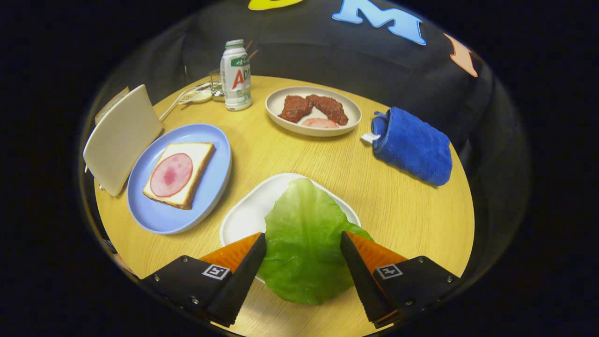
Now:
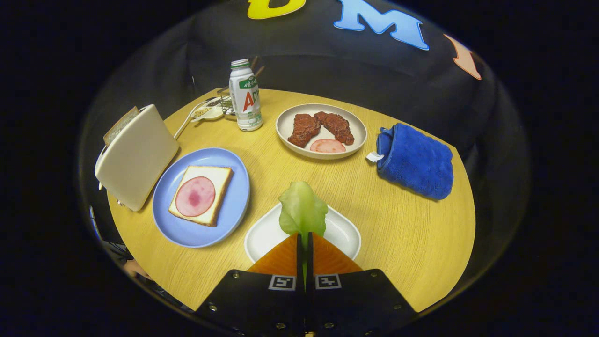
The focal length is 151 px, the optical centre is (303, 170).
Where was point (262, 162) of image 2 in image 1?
[247, 139]
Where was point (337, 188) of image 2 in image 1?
[330, 167]
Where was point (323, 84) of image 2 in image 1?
[317, 71]
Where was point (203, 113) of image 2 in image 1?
[191, 96]
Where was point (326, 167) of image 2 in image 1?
[319, 145]
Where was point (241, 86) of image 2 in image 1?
[233, 64]
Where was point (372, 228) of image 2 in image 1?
[371, 212]
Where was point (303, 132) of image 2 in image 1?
[294, 110]
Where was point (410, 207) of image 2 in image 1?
[410, 192]
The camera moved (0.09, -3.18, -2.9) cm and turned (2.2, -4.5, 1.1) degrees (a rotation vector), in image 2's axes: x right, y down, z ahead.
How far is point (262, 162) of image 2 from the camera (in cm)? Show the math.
In image 1: (247, 139)
Lens distortion: too large to triangulate
Depth by eye ≈ 27.4 cm
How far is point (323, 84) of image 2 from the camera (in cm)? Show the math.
In image 1: (317, 71)
Lens distortion: too large to triangulate
Depth by eye ≈ 47.9 cm
